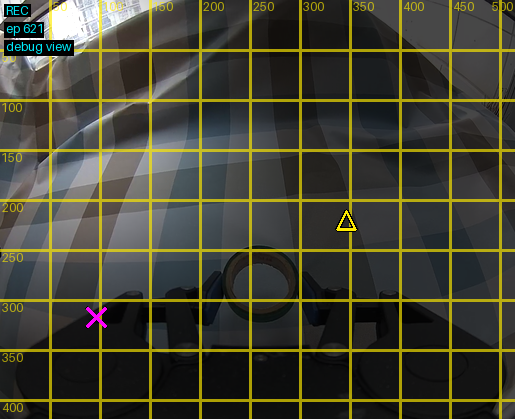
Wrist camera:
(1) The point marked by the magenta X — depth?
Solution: 6.7 cm
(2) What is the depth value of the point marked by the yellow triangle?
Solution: 22.4 cm
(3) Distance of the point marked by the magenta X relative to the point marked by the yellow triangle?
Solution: 21.1 cm
